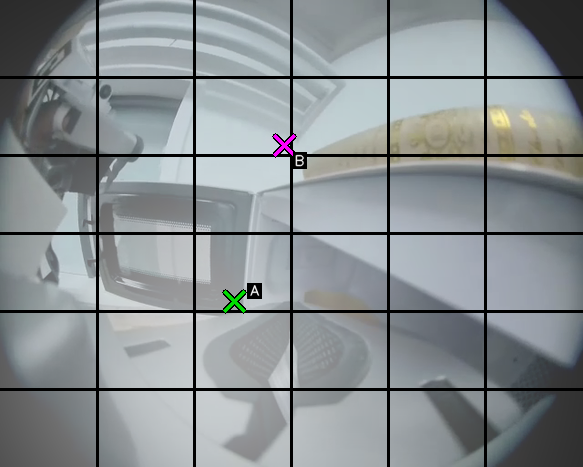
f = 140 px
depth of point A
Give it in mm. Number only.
234
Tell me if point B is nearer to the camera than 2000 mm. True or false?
true
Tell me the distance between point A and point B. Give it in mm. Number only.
1320
